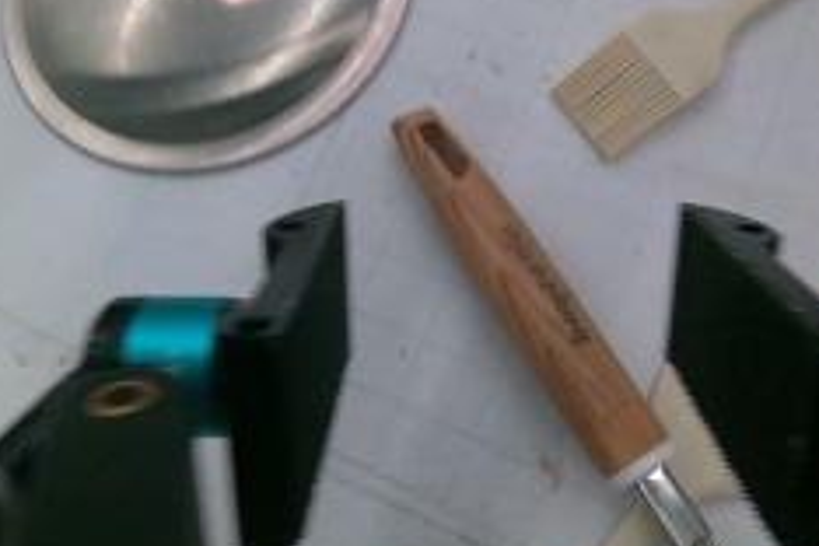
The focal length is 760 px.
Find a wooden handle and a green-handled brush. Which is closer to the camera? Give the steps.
Wooden handle: pixel (600, 400), depth ≈ 19.4 cm
Green-handled brush: pixel (656, 64), depth ≈ 23.4 cm
Compare the depths: 19.4 < 23.4
Closer: wooden handle
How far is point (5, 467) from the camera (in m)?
0.066
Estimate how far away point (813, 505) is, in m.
0.078
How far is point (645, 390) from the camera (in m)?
0.217
